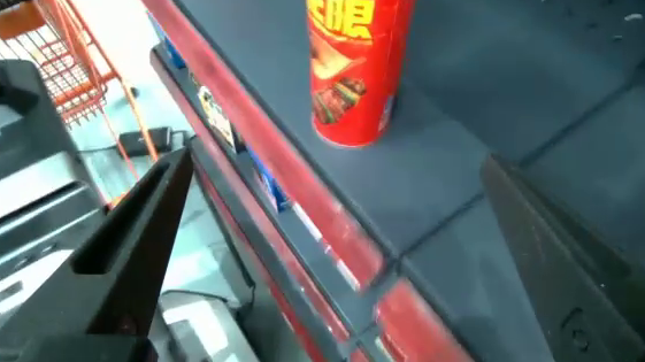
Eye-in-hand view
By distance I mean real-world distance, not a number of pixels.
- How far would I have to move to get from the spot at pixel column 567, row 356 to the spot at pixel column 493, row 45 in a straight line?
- 375 mm
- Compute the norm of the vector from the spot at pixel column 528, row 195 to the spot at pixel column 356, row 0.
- 149 mm
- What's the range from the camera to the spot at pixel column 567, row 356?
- 85 mm
